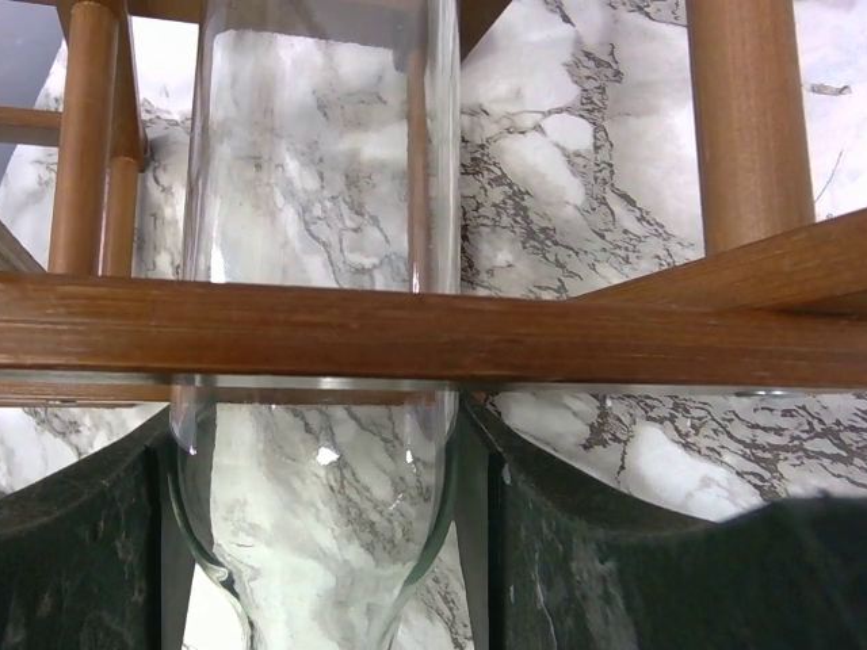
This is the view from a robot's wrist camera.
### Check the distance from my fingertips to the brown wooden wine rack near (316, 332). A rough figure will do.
10 cm

